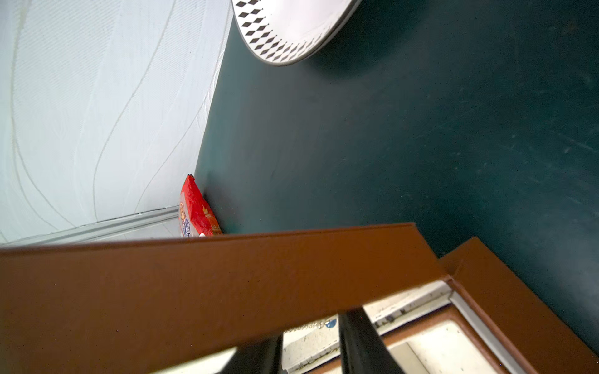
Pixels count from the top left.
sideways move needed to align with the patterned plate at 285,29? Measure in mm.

left: 25

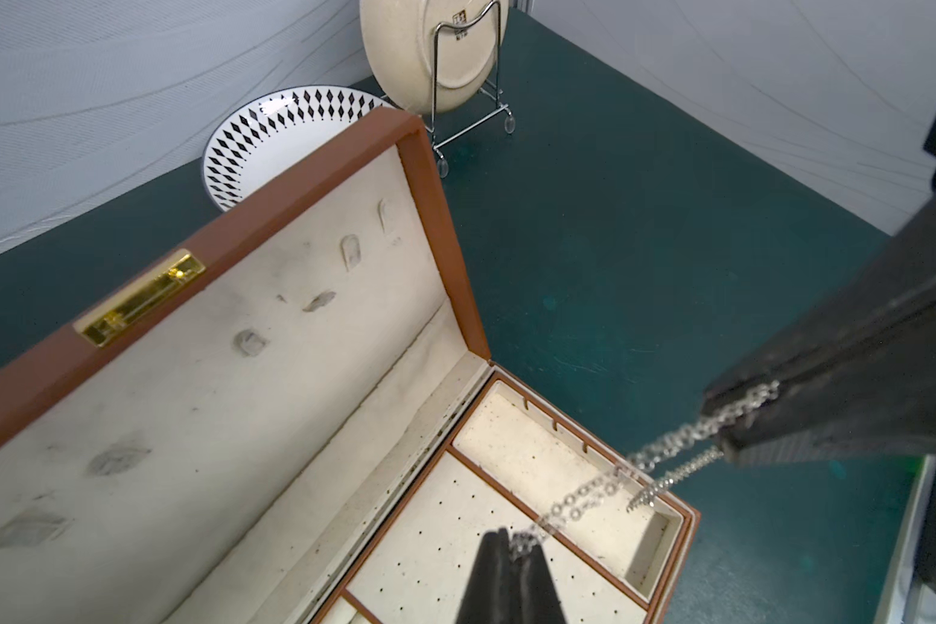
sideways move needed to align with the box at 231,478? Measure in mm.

left: 121

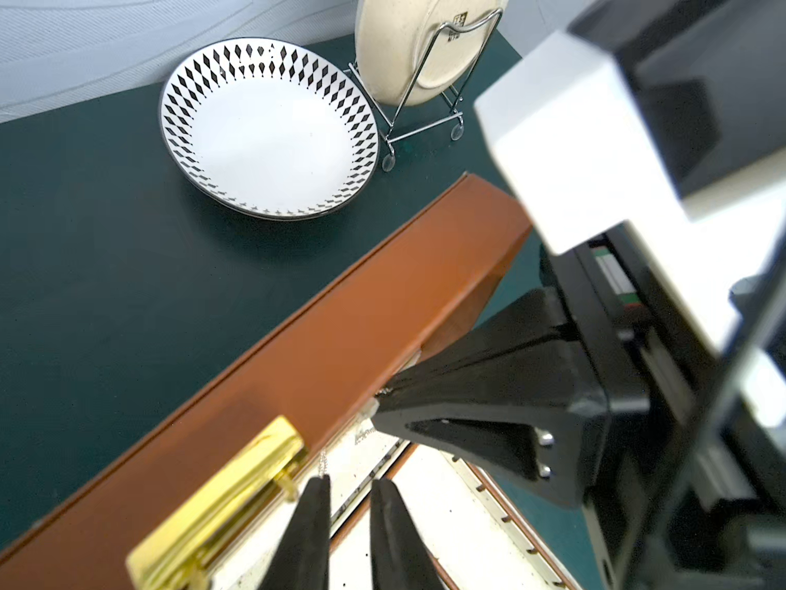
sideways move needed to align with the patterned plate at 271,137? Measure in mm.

left: 72

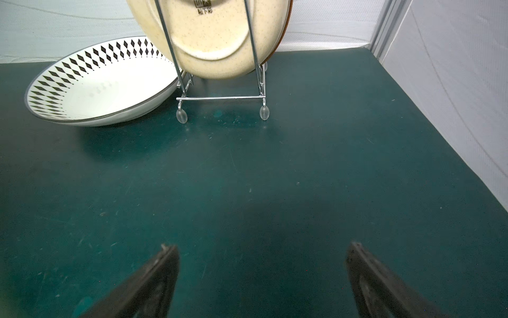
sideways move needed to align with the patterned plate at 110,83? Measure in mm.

left: 267

